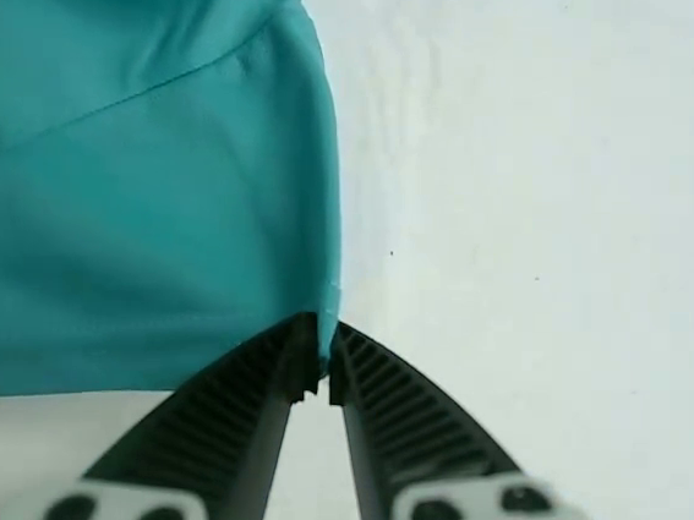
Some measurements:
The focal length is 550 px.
pixel x=386, y=448 or pixel x=350, y=368 farther away: pixel x=350, y=368
pixel x=688, y=514 or pixel x=165, y=4 farther away: pixel x=688, y=514
pixel x=679, y=361 or pixel x=241, y=88 farther away: pixel x=679, y=361
pixel x=542, y=428 z-depth (inches): 8.1
straight-line distance pixel x=679, y=361 to pixel x=386, y=448 (inches): 7.1
